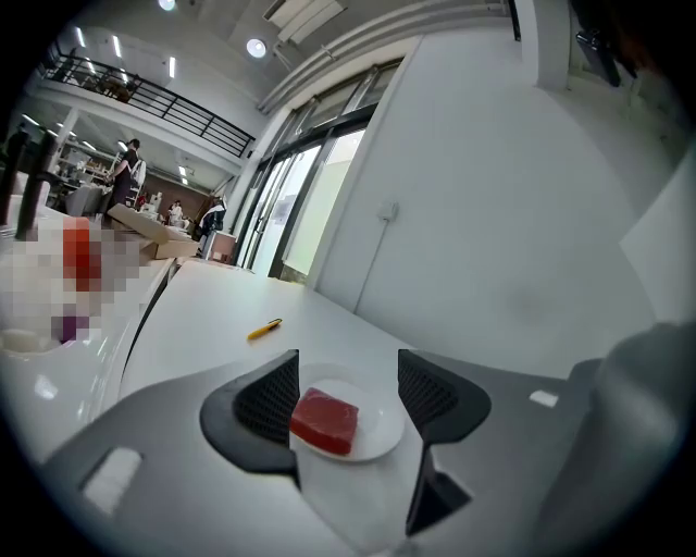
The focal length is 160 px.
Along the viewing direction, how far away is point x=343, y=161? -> 1550mm
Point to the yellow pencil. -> x=264, y=329
